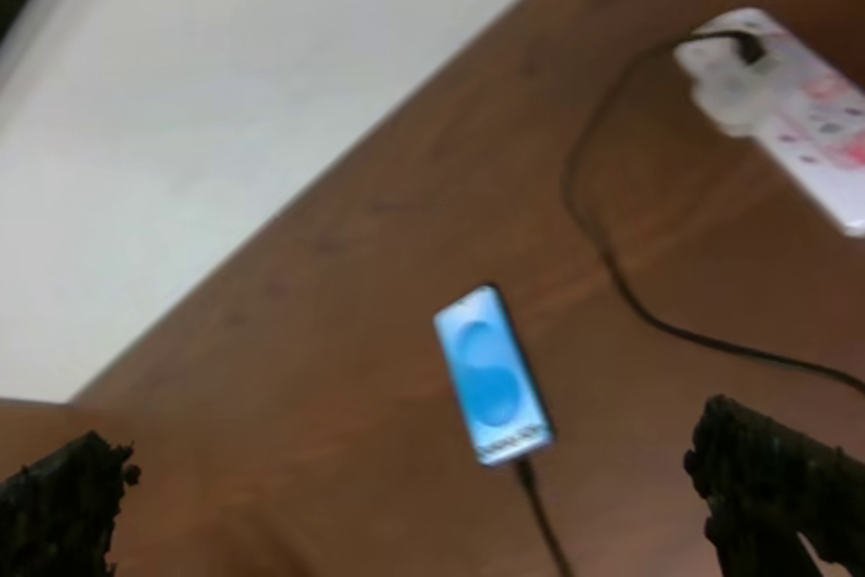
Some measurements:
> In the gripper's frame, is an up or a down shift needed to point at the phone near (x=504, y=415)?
down
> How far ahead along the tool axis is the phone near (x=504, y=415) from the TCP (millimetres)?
335mm
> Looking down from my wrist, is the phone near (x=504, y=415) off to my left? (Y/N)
N
